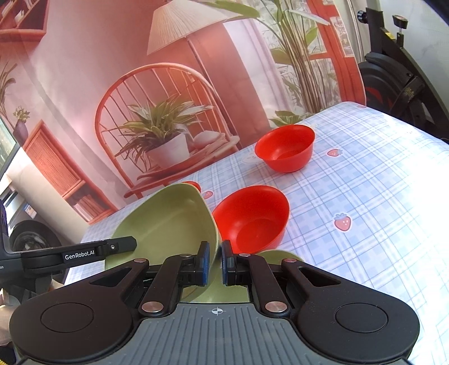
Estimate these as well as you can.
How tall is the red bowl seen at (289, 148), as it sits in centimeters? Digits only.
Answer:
5.0
